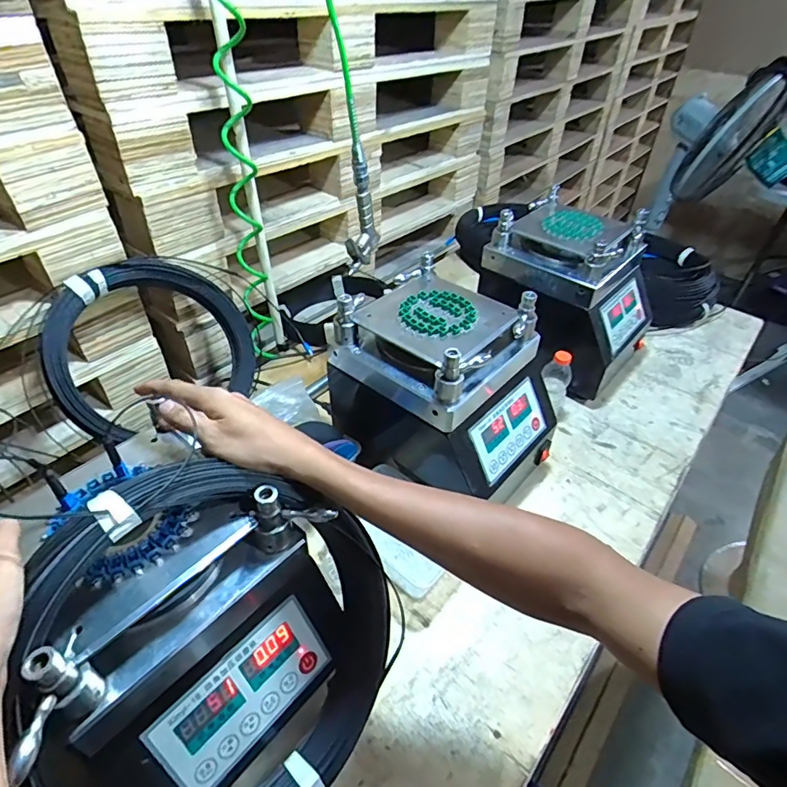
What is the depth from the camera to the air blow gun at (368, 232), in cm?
73.3
